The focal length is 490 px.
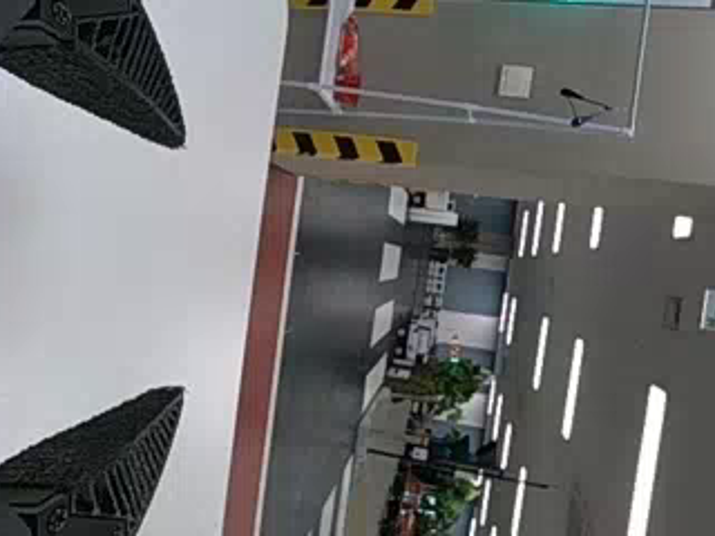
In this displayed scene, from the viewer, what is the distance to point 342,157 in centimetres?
211.3

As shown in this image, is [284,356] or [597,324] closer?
[284,356]

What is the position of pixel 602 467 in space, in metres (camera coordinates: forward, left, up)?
(4.654, -2.413, -1.972)

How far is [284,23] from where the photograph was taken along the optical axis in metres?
0.550

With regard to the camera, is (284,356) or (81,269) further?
(284,356)

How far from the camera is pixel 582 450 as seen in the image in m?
5.350

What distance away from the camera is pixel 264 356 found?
9.702 ft

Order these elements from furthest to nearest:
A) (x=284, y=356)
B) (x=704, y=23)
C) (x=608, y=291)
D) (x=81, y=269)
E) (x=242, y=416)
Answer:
(x=608, y=291) > (x=284, y=356) > (x=242, y=416) > (x=704, y=23) > (x=81, y=269)

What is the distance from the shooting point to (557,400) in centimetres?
670.8

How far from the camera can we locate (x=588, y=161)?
6.097 feet

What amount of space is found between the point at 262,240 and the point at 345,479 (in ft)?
14.114

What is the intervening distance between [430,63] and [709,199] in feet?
4.285

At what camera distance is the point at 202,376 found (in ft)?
1.574

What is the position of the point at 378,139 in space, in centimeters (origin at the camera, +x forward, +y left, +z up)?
(203.8, -9.1, 54.3)

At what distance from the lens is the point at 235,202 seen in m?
0.500

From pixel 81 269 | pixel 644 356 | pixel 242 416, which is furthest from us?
pixel 644 356

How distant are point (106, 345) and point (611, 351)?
5372mm

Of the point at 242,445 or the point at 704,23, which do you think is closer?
the point at 704,23

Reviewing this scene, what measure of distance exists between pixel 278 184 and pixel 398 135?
992 millimetres

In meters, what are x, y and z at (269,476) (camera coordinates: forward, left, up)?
(3.375, 0.609, -1.450)

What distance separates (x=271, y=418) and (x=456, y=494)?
990.3 cm

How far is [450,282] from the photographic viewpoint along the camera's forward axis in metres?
13.895

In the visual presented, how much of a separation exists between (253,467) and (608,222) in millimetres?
4681
